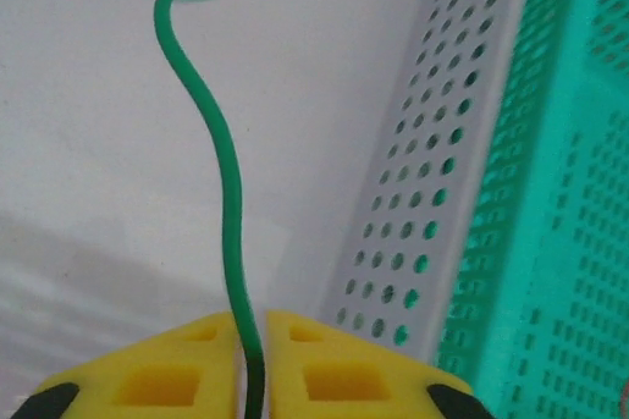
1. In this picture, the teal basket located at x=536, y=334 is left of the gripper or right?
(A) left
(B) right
(B) right
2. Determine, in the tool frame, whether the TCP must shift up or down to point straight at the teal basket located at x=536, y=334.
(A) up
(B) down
(B) down
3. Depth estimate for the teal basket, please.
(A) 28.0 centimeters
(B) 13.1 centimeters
(A) 28.0 centimeters
